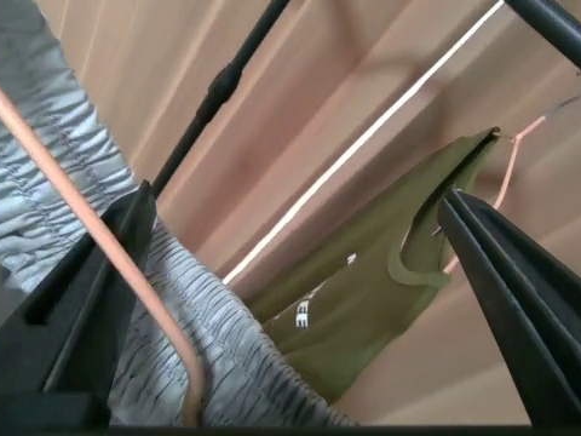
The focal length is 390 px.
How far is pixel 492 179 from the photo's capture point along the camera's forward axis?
49.1 cm

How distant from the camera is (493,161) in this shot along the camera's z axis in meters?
0.485

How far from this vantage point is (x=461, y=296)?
558 mm

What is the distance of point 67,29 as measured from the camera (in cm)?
90.9

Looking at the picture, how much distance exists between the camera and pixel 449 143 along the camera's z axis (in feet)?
1.668

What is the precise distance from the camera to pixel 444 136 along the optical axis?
516 millimetres

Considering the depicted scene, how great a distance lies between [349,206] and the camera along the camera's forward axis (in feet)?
2.100
